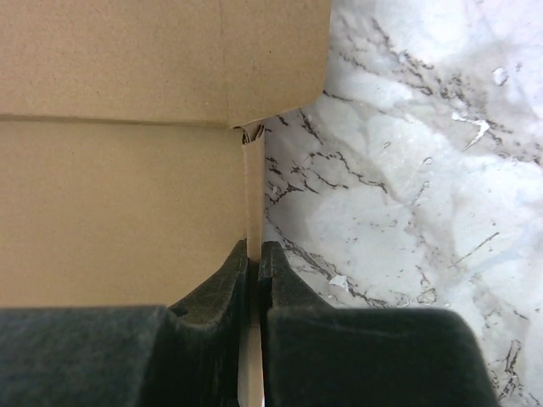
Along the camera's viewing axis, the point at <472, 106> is 5.1 in out.
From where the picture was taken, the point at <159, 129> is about 5.5 in away.
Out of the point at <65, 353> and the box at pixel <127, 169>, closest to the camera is the point at <65, 353>.
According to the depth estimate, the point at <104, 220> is 6.3 in from the camera.
